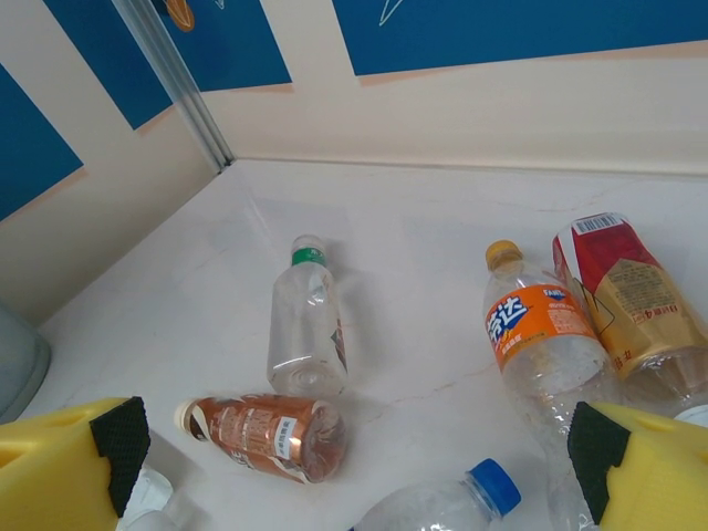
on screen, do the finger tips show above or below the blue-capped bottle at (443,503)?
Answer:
above
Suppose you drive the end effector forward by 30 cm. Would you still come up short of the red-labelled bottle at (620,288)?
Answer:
no
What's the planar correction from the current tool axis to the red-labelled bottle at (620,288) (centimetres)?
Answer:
right by 18.3 cm, down by 7.6 cm
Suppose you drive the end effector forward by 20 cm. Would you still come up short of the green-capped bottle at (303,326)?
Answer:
yes
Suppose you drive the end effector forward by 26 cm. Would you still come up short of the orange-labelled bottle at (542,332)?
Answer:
no
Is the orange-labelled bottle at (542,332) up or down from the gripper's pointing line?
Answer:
down
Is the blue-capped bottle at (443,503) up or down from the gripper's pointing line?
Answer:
down
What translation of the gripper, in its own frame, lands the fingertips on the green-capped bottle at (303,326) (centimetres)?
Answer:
left by 4.5 cm, down by 14.2 cm, forward by 24.0 cm
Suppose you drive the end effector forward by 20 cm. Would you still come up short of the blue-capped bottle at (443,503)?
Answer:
no
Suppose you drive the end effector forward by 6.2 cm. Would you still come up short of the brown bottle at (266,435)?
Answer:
yes
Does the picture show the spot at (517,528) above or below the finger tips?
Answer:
below
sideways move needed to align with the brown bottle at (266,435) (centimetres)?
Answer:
left by 6.4 cm
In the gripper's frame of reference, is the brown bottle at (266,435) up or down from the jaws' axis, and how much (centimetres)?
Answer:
down by 17.5 cm
